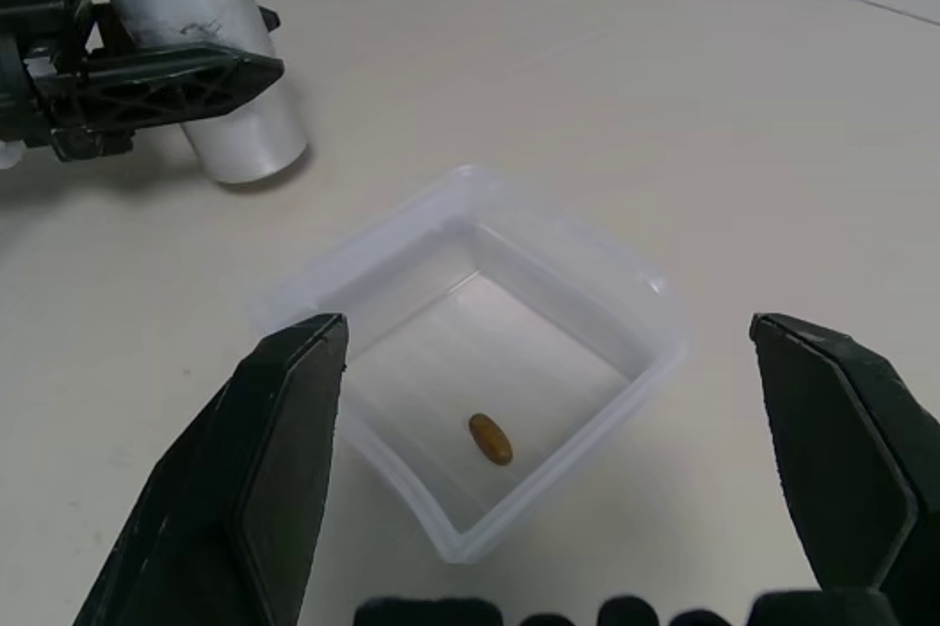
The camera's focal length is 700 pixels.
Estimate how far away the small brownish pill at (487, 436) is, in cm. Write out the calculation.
Real size ≈ 1.9 cm
Opposite edges: (470, 419), (510, 459)
Size in pixels = √((510 − 470)² + (459 − 419)²) = 57 px
Depth = focal length × real size ÷ size in pixels = 700 × 1.9 ÷ 57 = 23.3 cm
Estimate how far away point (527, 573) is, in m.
0.20
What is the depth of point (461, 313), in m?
0.27
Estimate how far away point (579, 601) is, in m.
0.19
